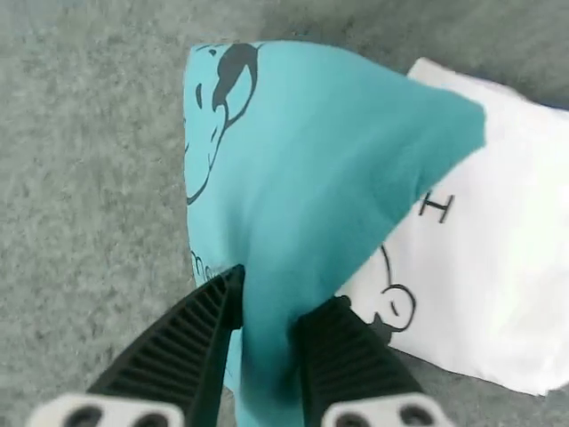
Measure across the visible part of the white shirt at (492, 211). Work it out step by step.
Real size: about 16.6 cm
Edge pixels: (442, 368), (529, 101)
Size in the image = sqrt((529 - 442)^2 + (368 - 101)^2) = 281 px
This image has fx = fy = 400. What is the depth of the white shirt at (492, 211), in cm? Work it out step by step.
Depth = focal length * real size / size in the image = 400 * 16.6 / 281 = 23.6 cm
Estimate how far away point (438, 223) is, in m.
0.231
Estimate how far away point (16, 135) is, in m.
0.296
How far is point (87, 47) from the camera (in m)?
0.294
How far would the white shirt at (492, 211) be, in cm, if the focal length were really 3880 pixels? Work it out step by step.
Depth = focal length * real size / size in the image = 3880 * 16.6 / 281 = 229.2 cm
